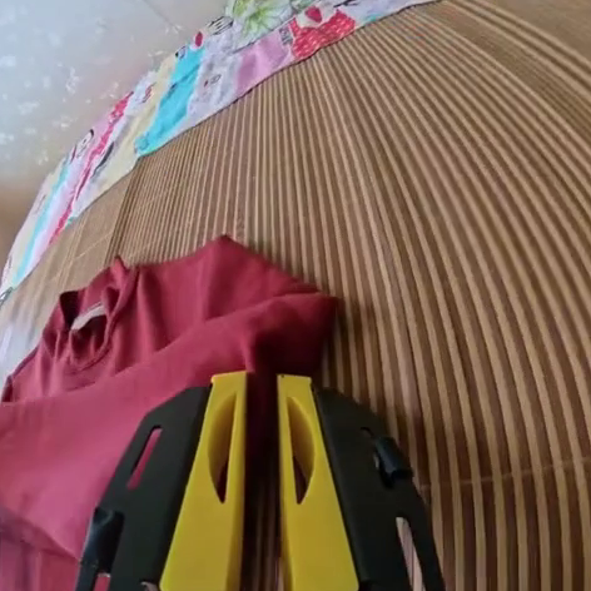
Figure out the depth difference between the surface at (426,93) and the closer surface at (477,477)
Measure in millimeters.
138 mm.
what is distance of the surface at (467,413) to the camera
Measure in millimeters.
125 mm.
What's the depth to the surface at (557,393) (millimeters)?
112 mm.
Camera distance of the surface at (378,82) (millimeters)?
289 mm.
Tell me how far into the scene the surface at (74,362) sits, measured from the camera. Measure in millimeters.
275 mm.
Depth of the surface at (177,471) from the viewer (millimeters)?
73 mm.
